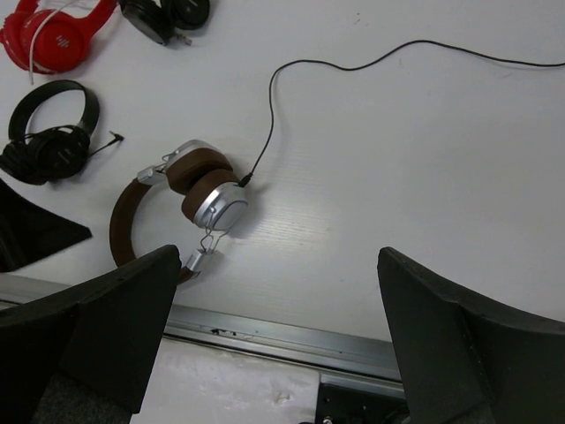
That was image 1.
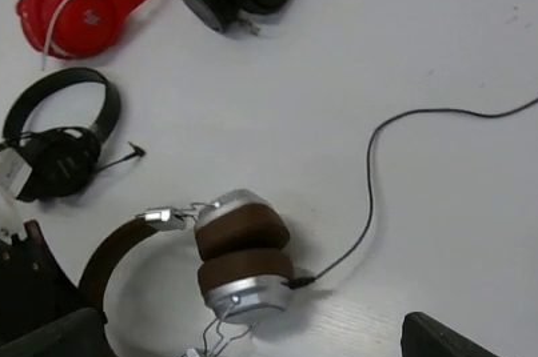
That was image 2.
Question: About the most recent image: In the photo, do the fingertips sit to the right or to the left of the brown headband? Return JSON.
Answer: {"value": "right"}

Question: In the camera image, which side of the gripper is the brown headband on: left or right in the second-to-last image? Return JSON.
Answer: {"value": "left"}

